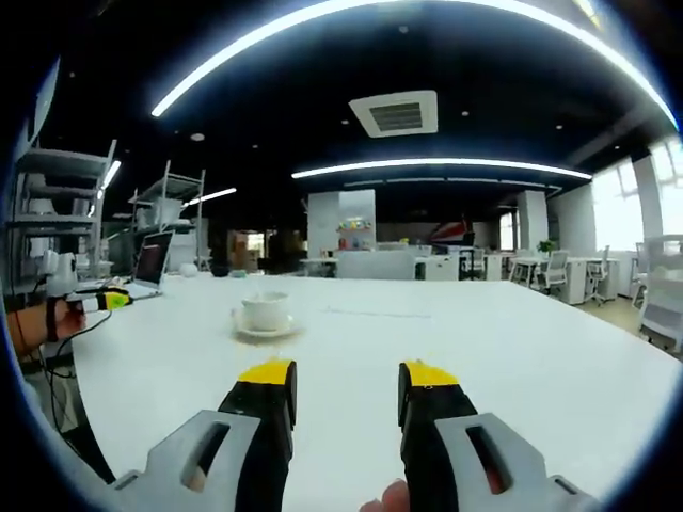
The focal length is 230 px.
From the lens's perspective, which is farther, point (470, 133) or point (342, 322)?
point (470, 133)

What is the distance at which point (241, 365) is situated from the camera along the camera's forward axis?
27.0cm

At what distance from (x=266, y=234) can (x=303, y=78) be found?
13.562 feet

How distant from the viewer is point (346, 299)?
71.3cm

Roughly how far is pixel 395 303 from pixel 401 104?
2.238 metres

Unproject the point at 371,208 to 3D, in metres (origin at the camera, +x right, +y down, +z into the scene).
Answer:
(0.494, -0.956, 4.327)

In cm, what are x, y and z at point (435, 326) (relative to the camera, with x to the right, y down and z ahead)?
(18.4, 14.4, 42.5)

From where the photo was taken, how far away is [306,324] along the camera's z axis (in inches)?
18.29

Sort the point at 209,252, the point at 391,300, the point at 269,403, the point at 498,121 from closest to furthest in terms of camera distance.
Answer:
the point at 269,403
the point at 391,300
the point at 498,121
the point at 209,252

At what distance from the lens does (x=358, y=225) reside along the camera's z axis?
4.310 m

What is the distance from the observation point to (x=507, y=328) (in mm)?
359

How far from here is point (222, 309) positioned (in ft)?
1.792

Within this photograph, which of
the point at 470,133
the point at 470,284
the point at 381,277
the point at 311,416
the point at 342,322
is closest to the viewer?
the point at 311,416

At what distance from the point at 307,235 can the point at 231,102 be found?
3.954 m

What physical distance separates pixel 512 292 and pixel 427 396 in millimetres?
828

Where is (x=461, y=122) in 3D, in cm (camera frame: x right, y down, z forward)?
(150.7, -177.7, 228.8)

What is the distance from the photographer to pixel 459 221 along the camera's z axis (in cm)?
502.1

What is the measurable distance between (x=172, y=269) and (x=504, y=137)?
4791 mm

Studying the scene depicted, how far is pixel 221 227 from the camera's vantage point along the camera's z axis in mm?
4995

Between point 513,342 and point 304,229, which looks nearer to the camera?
point 513,342

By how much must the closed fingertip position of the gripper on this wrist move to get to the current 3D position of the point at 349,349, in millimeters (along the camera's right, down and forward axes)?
(-7, 93, 216)

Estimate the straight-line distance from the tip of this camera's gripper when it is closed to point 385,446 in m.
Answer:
0.103

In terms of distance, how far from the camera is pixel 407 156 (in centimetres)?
358.7

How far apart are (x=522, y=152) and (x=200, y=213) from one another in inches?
196.26

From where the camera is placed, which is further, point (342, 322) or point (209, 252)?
point (209, 252)

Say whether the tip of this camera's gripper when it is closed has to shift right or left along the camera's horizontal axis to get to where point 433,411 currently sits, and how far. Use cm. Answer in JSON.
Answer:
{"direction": "right", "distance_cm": 2.0}

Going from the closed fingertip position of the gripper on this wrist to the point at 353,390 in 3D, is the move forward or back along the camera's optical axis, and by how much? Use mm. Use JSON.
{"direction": "forward", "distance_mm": 98}
